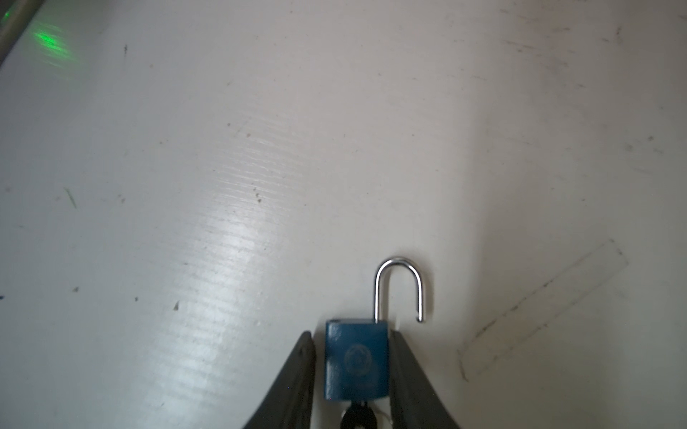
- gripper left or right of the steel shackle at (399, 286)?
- left
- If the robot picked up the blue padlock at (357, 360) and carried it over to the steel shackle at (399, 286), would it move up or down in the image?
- up
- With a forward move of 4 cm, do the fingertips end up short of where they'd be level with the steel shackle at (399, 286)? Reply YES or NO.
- NO
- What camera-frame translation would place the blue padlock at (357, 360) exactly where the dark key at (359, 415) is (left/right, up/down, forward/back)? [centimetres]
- right 0.1 cm, then down 2.0 cm, then forward 0.1 cm
